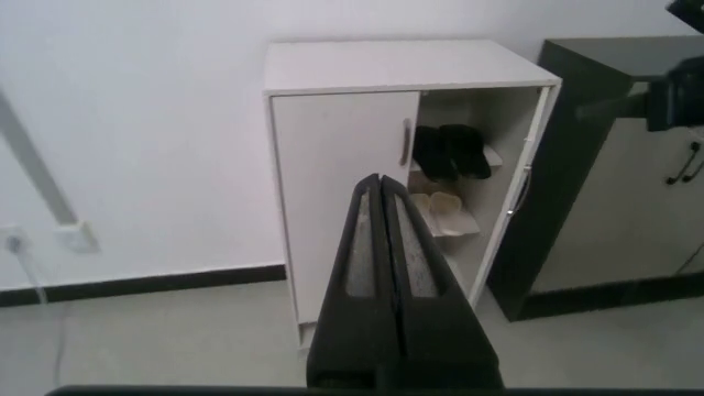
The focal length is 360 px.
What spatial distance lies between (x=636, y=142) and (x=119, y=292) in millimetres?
1381

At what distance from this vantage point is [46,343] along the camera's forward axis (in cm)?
100.1

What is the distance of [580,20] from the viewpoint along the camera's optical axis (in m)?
0.82

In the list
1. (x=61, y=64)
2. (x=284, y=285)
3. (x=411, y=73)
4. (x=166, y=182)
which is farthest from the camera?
(x=284, y=285)

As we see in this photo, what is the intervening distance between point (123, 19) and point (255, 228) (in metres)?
0.57

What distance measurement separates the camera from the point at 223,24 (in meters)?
0.71

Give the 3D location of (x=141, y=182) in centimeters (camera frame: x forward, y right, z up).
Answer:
(88.6, -51.9, 5.0)

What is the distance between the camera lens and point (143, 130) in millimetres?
810

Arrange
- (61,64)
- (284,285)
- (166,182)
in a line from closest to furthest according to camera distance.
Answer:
(61,64) → (166,182) → (284,285)

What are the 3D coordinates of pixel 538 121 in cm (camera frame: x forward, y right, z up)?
(64.1, 33.2, 14.4)

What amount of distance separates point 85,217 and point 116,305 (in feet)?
1.03

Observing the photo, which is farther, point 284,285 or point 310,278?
point 284,285

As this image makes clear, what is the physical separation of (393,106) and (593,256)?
727 mm

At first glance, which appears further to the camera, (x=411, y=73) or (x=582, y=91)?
(x=582, y=91)

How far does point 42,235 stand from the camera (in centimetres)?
94.2

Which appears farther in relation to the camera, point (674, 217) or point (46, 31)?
point (674, 217)

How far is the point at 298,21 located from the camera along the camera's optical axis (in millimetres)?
725

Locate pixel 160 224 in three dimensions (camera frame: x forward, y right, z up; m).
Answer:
(0.973, -0.519, -0.061)

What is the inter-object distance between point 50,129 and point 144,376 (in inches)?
25.26

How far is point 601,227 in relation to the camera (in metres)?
0.86

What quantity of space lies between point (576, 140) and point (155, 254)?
110.8 cm

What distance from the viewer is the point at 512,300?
3.376ft

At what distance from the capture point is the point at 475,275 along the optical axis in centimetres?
90.4
